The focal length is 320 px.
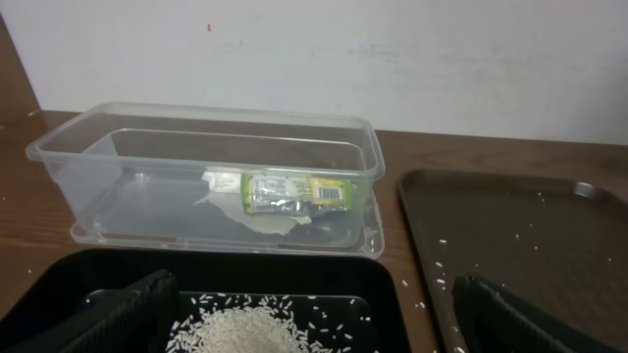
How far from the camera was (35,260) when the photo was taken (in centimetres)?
30.2

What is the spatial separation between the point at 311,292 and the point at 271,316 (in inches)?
1.58

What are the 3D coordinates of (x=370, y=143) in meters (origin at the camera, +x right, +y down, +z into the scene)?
(0.056, -0.035, 0.331)

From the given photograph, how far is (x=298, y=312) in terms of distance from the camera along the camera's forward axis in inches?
10.48

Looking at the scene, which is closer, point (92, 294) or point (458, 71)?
point (92, 294)

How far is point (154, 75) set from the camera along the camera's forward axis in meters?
0.578

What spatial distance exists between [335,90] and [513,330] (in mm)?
550

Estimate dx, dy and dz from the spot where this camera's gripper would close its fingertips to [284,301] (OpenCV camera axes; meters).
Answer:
(-0.027, 0.074, 0.180)

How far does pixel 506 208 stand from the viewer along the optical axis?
1.349 ft

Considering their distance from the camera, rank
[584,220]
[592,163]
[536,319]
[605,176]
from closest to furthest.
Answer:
[536,319]
[584,220]
[605,176]
[592,163]

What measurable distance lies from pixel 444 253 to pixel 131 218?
326 millimetres

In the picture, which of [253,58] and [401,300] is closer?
[401,300]

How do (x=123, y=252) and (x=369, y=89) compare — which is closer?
(x=123, y=252)

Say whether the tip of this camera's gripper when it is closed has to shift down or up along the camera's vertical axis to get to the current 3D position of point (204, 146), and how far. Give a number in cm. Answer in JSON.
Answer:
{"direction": "up", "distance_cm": 7.2}

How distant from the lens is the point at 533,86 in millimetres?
567

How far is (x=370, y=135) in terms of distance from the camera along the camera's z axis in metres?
0.344

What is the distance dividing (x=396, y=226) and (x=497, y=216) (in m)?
0.134

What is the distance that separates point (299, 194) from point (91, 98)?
1.791 ft

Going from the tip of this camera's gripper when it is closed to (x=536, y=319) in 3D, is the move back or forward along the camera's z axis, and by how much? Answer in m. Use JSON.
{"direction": "back", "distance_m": 0.031}

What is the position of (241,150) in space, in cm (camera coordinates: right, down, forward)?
(-9.5, -3.4, 40.4)

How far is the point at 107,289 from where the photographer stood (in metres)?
0.272

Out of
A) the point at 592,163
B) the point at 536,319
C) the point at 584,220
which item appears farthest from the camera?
the point at 592,163

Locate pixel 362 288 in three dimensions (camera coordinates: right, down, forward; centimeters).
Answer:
(4.0, 9.8, 27.8)

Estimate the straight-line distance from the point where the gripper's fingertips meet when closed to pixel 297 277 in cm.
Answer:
18.9

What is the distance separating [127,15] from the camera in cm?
52.8

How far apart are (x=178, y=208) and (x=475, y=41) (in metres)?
0.528

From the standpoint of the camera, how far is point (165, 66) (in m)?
0.569
